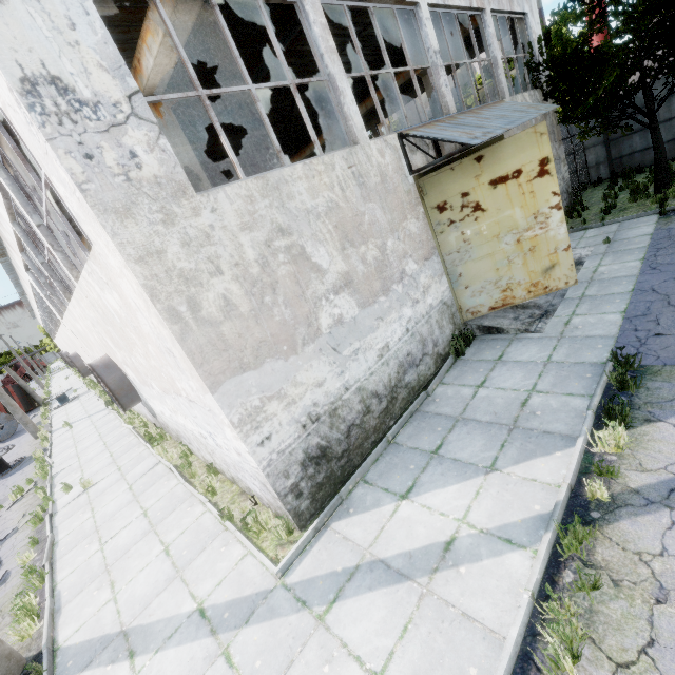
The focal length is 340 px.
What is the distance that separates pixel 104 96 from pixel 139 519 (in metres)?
8.52

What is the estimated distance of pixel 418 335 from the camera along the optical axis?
7934 millimetres

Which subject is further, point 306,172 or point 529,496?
point 306,172

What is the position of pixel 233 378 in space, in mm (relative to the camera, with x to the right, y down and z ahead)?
(-1538, 601, 4996)

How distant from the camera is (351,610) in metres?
4.26

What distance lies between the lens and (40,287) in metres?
16.5

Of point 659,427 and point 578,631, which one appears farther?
point 659,427

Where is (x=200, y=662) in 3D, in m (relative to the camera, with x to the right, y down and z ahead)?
(-1.81, 4.30, 4.46)

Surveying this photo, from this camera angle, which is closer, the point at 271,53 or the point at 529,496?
the point at 529,496

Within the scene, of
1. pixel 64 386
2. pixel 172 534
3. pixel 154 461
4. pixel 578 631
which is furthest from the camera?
pixel 64 386

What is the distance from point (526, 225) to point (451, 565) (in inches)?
291

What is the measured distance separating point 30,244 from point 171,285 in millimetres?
9296

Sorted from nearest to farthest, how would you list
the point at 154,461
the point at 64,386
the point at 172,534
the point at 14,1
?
the point at 14,1, the point at 172,534, the point at 154,461, the point at 64,386

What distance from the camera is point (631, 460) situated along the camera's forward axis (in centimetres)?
445

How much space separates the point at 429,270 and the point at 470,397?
10.5 ft

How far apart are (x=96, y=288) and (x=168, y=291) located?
298cm

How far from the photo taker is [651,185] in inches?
555

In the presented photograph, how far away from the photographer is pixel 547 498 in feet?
14.7

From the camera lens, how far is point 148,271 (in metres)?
4.30

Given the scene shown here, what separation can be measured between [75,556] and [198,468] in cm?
313

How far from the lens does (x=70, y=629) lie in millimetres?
5941

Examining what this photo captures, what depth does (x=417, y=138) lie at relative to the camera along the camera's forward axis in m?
8.11

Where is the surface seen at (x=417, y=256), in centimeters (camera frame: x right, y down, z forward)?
(188, -191, 799)
